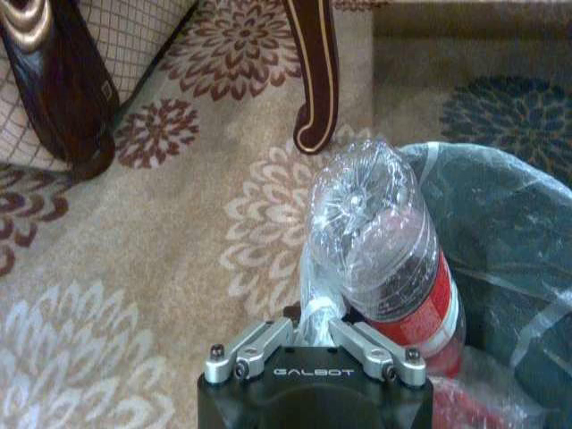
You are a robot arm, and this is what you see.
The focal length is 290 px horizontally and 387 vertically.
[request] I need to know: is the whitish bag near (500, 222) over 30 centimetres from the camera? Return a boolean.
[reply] False
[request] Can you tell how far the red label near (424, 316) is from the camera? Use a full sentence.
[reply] The estimated depth of the red label near (424, 316) from the camera is 18.0 centimetres.
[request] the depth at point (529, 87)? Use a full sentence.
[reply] Point (529, 87) has a depth from the camera of 72.2 centimetres.
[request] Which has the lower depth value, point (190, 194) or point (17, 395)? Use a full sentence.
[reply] When point (190, 194) and point (17, 395) are compared by distance to the camera, the closer is point (17, 395).
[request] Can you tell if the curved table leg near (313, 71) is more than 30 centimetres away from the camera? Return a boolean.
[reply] True
